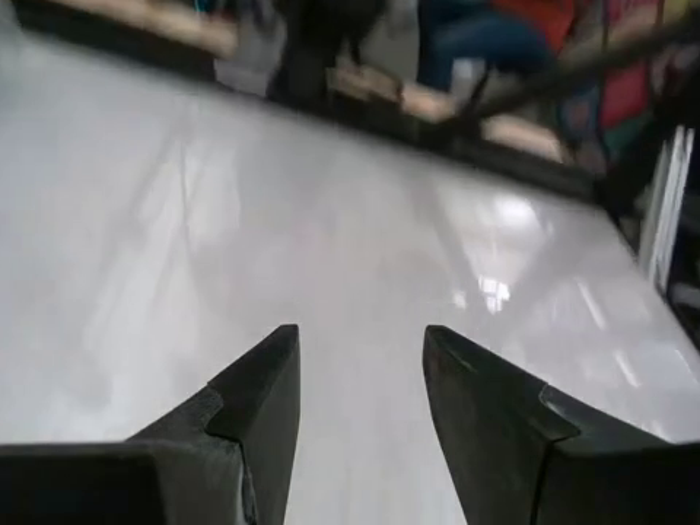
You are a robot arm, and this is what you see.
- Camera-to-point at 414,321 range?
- 312 mm
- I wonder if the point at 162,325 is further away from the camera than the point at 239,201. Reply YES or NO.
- NO
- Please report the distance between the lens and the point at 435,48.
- 1937 mm
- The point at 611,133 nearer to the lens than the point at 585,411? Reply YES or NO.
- NO
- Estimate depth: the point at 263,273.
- 296 mm
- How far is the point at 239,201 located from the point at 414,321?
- 150 mm
